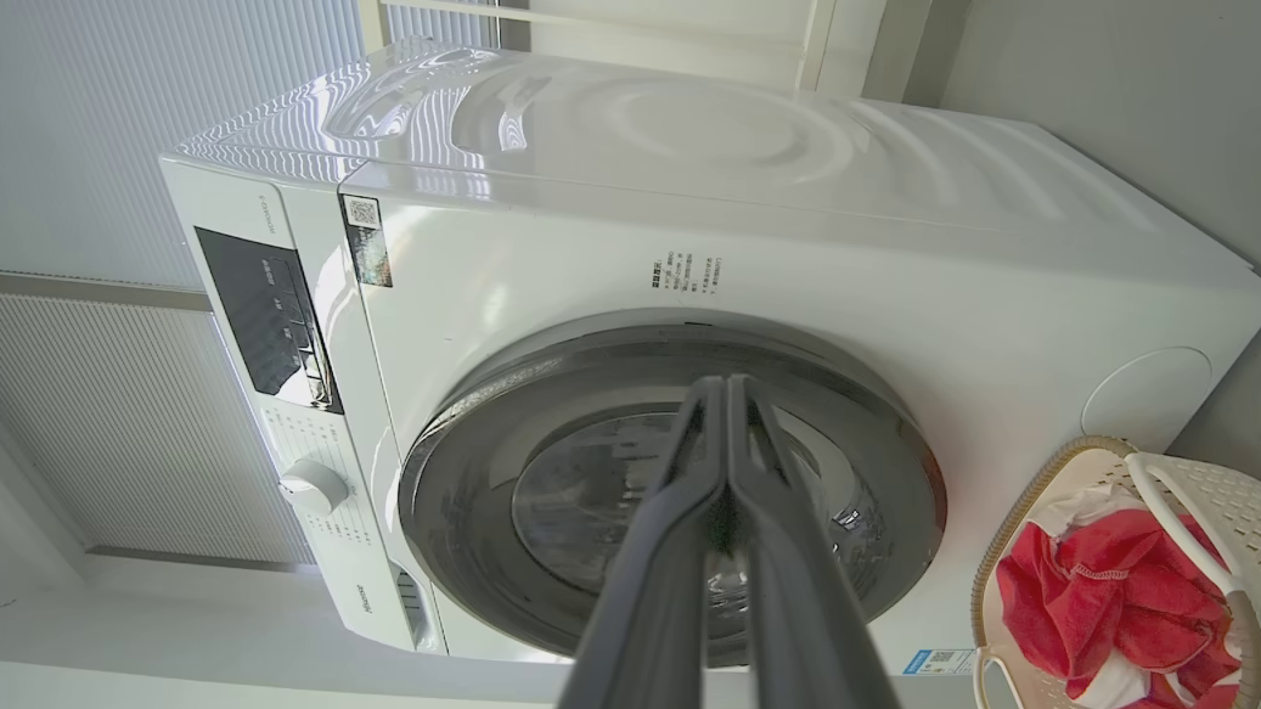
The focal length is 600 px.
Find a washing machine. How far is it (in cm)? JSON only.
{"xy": [516, 236], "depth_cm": 39.6}
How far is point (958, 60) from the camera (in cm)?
104.1
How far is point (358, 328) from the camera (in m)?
0.44
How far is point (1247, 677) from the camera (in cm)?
31.5
